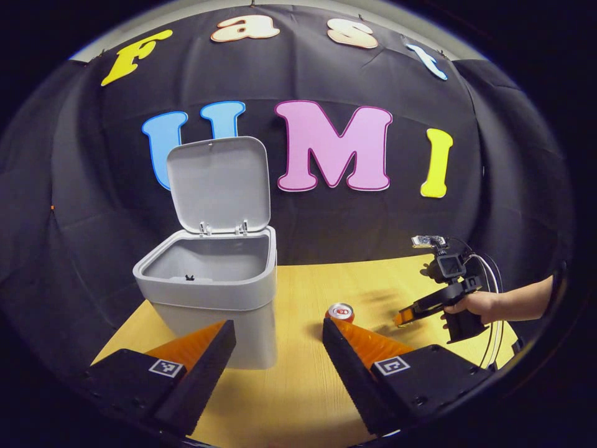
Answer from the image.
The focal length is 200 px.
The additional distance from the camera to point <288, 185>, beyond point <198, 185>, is 252 mm.
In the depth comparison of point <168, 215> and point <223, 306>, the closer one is point <223, 306>.
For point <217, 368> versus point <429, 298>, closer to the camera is point <217, 368>.
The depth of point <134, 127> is 395 mm.
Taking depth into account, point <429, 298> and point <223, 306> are 358 mm apart.
